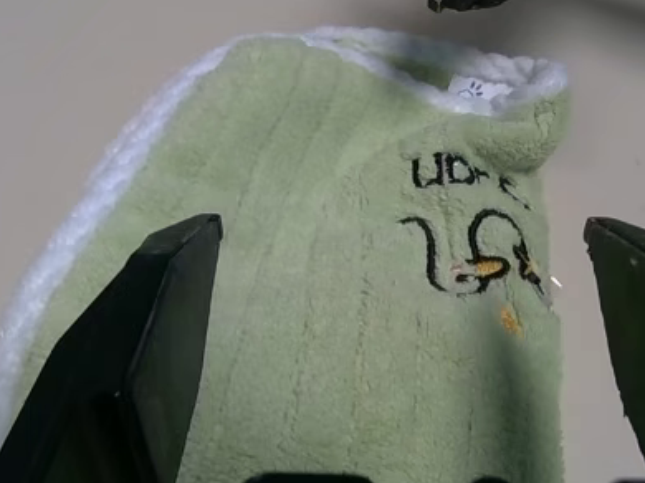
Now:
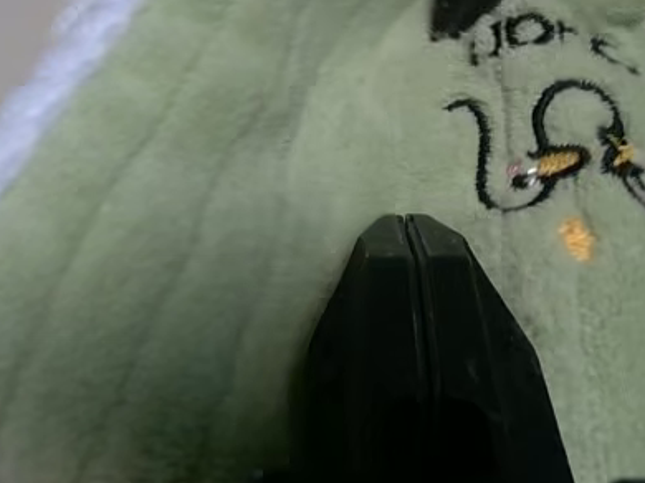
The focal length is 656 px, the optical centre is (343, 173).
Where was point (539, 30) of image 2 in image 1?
[467, 172]
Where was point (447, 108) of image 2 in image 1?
[400, 222]
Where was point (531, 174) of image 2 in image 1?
[470, 274]
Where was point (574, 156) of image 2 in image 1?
[499, 264]
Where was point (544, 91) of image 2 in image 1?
[476, 216]
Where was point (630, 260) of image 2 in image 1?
[538, 346]
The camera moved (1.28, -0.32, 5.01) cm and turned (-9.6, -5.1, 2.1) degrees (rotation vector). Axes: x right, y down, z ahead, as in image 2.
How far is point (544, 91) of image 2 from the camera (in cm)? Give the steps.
In image 1: (476, 216)
Lens distortion: small
Without the rotation = (476, 216) rotated by (9.6, 5.1, -2.1) degrees = (538, 99)
Shift in y = 99 - 91 = 8 px, too small to triangulate
Depth ≈ 16.7 cm
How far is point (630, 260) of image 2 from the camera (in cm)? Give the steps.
In image 1: (538, 346)
Lens distortion: small
Without the rotation = (538, 346) rotated by (9.6, 5.1, -2.1) degrees = (601, 228)
Shift in y = 228 - 260 = -32 px
Pixels from centre = 228 - 173 = 55 px
Depth = (focal length * move down - pixels from centre * move ahead) / shift = (656 * (-0.32) - 55 * 5.01) / (-32) = (-209.92 - 275.55) / (-32) = -485.47 / (-32) = 15.2 cm
